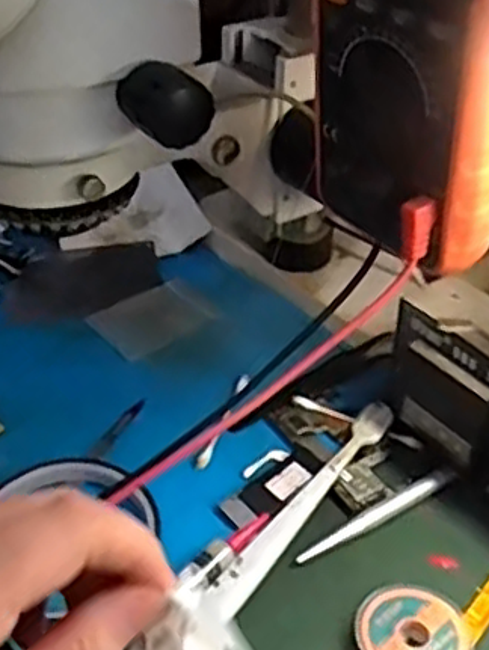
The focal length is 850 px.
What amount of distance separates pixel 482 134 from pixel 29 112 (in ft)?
0.610

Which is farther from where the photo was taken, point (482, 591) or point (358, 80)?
point (482, 591)

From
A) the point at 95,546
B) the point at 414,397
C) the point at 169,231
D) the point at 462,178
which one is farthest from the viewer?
the point at 169,231

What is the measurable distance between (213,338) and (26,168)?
0.588 ft

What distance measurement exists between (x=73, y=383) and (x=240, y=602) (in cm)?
15.9

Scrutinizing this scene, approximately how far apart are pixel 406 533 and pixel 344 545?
0.031 metres

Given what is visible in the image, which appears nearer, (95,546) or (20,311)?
(95,546)

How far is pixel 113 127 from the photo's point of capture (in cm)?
37.1

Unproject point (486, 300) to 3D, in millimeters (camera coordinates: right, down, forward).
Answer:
(115, -12, 410)

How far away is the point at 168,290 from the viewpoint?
552mm

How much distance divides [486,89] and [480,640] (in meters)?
0.227

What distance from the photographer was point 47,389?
0.472 meters

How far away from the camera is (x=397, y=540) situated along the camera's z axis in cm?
41.1

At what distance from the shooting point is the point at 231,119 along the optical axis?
17.01 inches

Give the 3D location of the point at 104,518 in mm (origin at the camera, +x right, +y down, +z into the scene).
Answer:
(-40, 55, 251)

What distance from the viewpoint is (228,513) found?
1.360ft

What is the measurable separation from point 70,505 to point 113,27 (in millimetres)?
194

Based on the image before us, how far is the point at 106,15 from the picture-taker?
33.1 cm

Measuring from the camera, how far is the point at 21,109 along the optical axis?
13.94 inches

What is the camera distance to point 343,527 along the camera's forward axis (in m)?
0.413

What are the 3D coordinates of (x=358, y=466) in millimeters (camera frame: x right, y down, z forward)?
(57, 70, 439)

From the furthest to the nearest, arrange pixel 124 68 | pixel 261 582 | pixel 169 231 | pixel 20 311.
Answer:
pixel 169 231, pixel 20 311, pixel 261 582, pixel 124 68

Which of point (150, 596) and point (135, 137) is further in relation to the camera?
point (135, 137)
